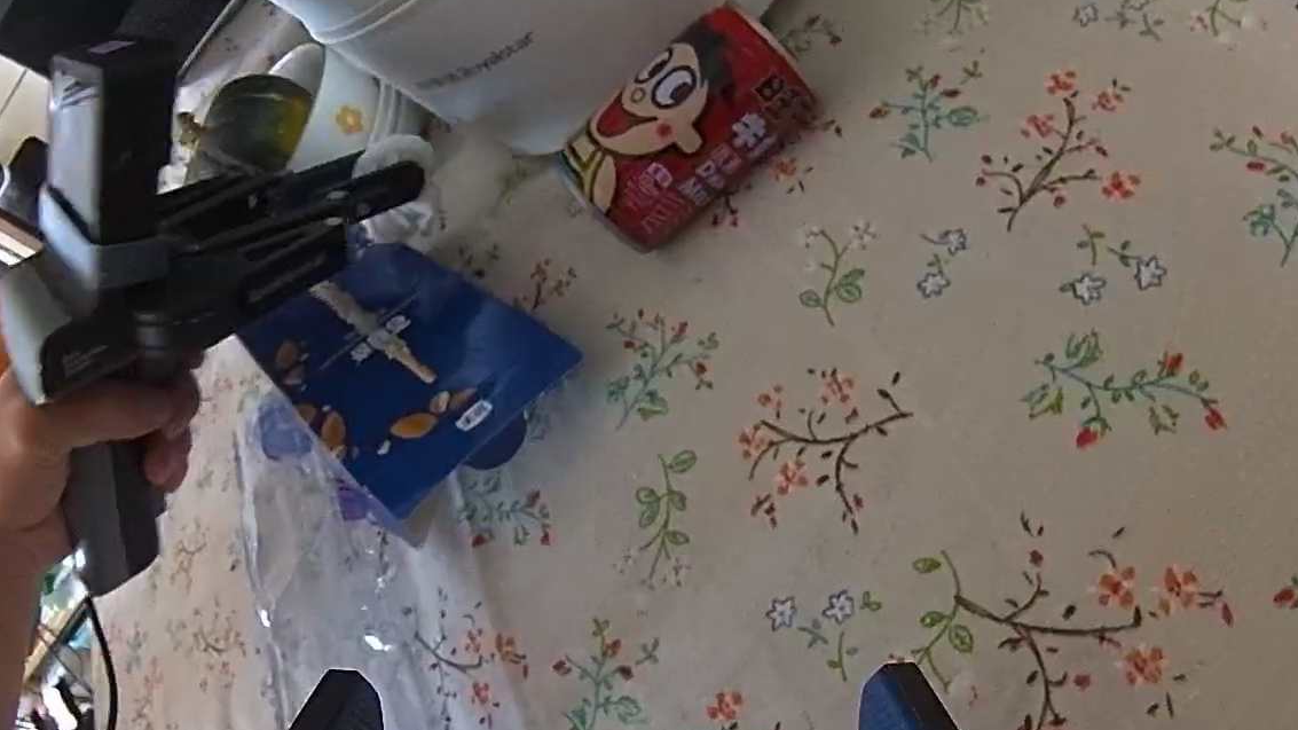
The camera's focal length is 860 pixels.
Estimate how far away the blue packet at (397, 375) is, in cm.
33.8
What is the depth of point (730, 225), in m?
0.293
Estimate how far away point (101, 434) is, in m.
0.265
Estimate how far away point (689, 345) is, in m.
0.288
